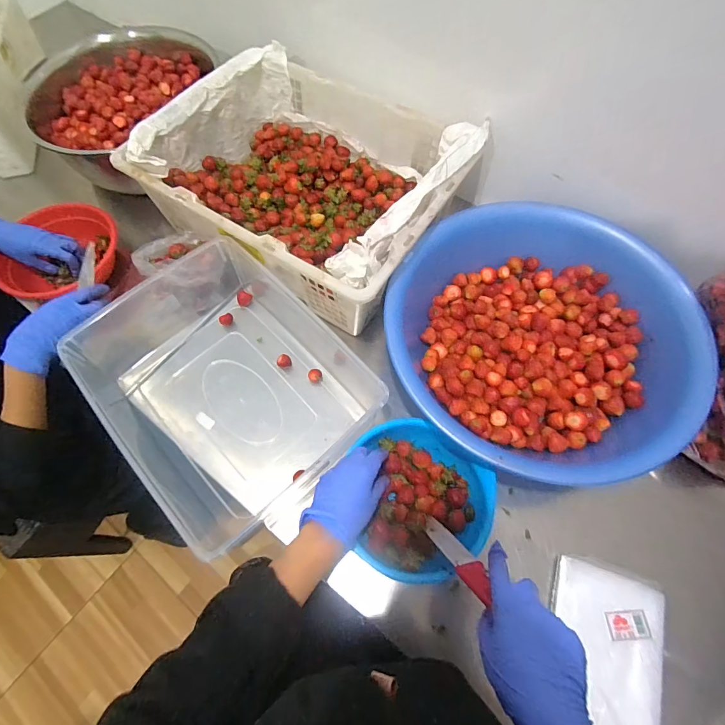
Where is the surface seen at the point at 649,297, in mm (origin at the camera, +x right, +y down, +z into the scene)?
(418, -95, 608)

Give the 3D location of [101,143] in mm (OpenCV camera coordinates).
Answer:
(-481, -402, 726)

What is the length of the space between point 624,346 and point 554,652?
43.3cm

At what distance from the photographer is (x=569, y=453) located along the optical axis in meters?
0.56

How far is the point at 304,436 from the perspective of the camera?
2.044 feet

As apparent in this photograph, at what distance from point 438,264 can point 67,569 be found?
1.37 meters

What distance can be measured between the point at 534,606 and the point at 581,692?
0.06 m

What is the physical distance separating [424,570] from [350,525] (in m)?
0.14

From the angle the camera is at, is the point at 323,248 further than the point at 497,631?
Yes

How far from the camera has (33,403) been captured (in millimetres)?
562

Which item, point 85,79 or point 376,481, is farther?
point 85,79

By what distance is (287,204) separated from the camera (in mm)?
718

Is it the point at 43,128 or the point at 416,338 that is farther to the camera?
the point at 43,128

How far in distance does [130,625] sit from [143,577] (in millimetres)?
129

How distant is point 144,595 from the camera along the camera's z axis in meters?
1.17

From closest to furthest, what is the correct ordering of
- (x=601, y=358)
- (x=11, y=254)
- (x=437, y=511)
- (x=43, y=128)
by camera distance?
(x=437, y=511)
(x=601, y=358)
(x=11, y=254)
(x=43, y=128)

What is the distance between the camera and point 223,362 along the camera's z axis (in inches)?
25.19

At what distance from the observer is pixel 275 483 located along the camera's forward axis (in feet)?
1.97

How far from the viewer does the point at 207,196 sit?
72.7cm

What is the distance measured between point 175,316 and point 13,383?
0.25 meters

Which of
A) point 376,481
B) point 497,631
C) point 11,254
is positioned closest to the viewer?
point 497,631

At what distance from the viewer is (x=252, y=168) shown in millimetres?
771

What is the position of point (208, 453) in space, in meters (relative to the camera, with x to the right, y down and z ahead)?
(-0.228, 0.135, 0.597)
